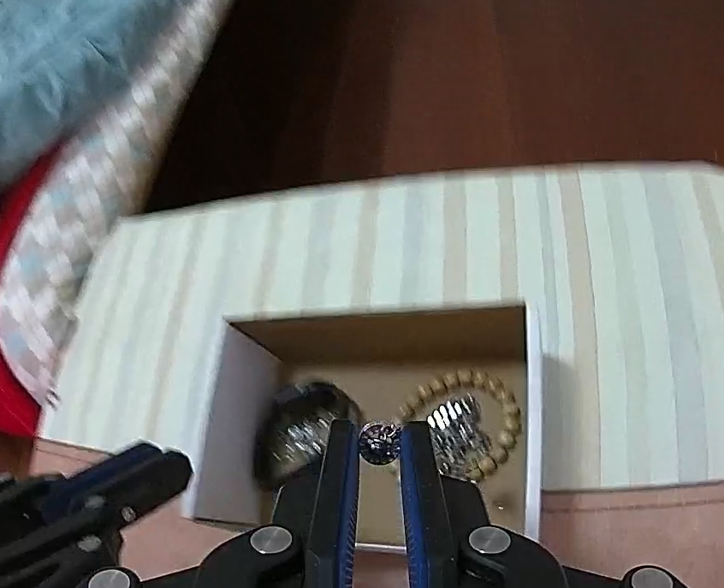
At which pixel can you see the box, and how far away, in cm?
(x=374, y=323), 28 centimeters

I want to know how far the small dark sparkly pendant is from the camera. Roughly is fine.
13 centimeters

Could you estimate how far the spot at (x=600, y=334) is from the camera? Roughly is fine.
29 centimeters

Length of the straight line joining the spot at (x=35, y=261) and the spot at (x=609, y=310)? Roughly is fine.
56 centimeters

